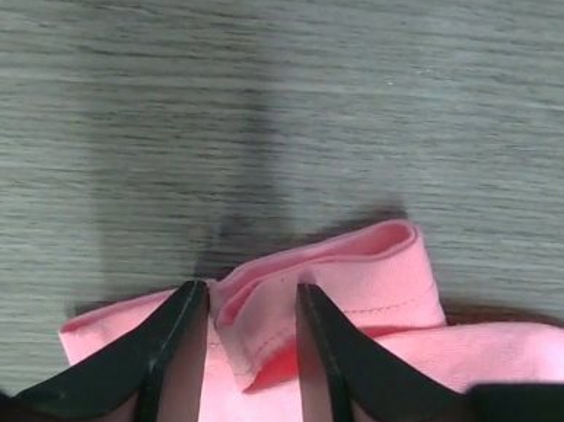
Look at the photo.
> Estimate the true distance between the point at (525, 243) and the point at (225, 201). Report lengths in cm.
8.2 cm
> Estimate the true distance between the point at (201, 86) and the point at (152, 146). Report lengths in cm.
1.8 cm
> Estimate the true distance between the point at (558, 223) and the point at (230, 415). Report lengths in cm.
10.7 cm
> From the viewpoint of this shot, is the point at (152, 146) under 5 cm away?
No
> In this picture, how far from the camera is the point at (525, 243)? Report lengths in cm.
15.6 cm
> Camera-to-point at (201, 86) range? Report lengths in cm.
12.9 cm
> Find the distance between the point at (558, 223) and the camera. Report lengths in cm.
15.5 cm
